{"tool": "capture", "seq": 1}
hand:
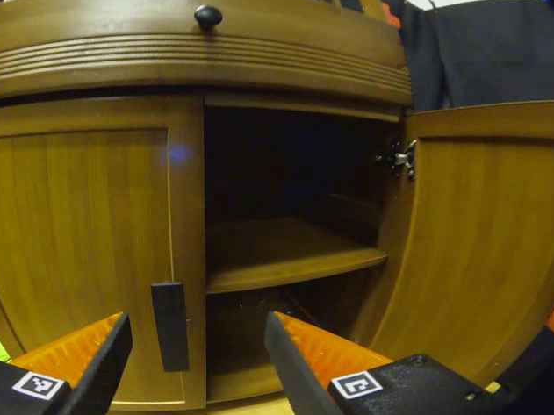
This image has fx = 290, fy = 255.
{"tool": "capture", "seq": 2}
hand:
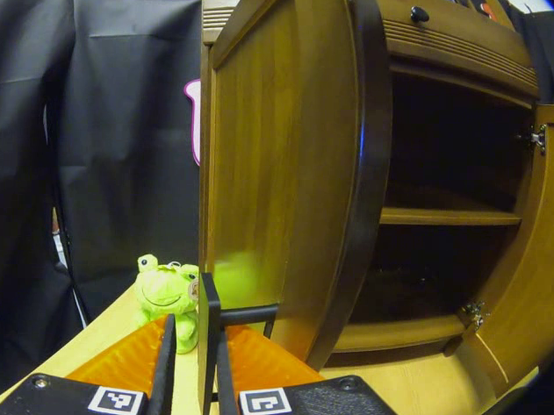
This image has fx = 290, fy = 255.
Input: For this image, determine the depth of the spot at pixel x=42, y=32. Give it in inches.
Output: 12.6
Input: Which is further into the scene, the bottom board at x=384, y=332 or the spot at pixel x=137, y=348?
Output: bottom board at x=384, y=332
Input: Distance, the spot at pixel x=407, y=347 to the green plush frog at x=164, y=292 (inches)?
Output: 21.4
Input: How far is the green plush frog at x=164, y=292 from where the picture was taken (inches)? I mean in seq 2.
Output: 18.7
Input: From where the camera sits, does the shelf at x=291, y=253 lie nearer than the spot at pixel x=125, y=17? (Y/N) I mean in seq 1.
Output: N
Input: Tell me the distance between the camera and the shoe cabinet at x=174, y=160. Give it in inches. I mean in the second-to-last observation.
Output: 9.1
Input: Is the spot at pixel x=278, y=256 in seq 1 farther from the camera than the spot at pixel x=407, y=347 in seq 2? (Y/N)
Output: N
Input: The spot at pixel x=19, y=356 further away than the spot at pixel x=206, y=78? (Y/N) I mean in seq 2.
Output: Y
